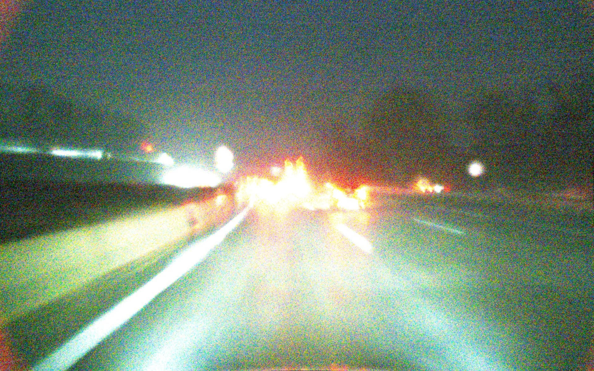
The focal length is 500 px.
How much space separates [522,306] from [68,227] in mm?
6913

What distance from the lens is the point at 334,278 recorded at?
26.9ft

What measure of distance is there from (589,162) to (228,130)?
23.0m

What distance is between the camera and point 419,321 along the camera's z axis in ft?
18.5

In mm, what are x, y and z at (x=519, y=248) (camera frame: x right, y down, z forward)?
(5250, 1520, 12065)

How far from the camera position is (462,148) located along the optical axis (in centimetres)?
3581

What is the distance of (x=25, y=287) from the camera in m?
6.09

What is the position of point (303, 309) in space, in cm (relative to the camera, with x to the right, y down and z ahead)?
(2, 151, 620)

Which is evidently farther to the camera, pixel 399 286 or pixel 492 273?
pixel 492 273

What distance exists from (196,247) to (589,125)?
73.0ft

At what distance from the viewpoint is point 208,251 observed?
1157cm

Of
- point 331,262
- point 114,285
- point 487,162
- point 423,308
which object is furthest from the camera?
point 487,162

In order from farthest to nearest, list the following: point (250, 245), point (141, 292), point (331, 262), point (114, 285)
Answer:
point (250, 245) → point (331, 262) → point (114, 285) → point (141, 292)

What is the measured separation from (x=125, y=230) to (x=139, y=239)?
2.64 feet

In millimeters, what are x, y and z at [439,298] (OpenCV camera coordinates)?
(1874, 1504, 6780)

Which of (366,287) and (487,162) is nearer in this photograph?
(366,287)

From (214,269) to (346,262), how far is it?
2670 mm

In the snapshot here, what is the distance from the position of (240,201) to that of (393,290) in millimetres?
30019

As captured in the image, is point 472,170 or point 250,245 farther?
point 472,170

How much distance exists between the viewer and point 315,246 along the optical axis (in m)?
12.5

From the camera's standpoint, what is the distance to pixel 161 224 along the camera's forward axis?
42.8 feet

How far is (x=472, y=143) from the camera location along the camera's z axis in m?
35.6

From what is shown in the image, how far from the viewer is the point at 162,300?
6.72 m
